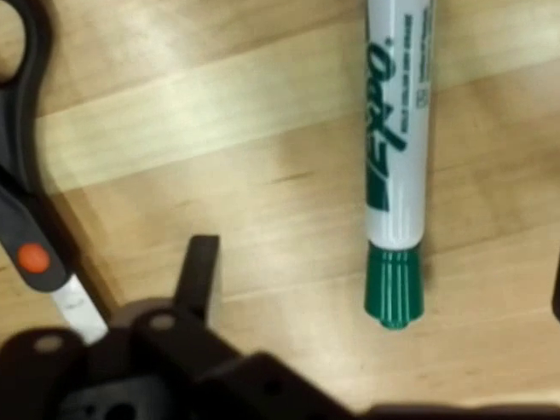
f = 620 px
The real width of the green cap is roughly 0.7 in.
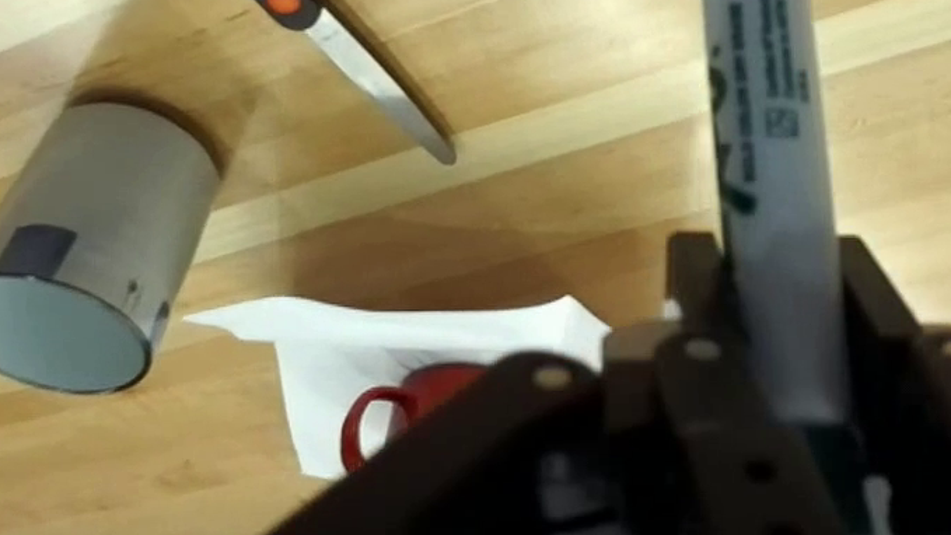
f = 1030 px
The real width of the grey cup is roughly 2.7 in.
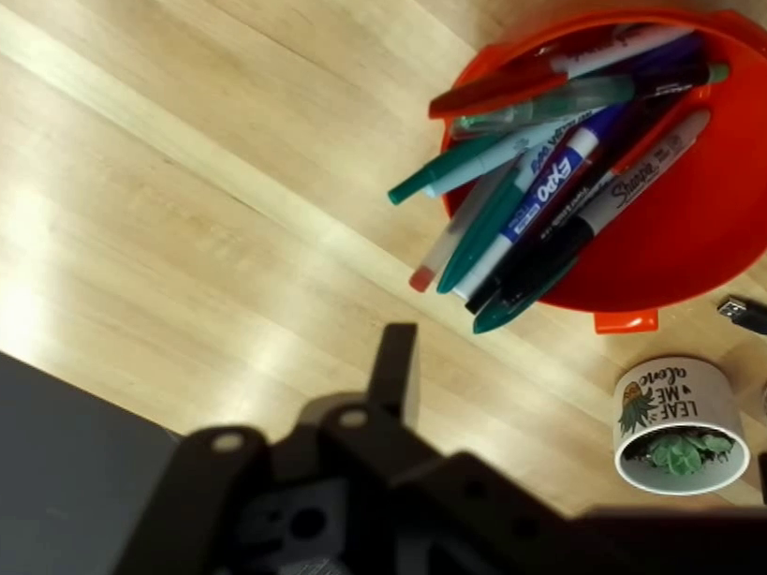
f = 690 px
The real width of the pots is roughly 2.9 in.
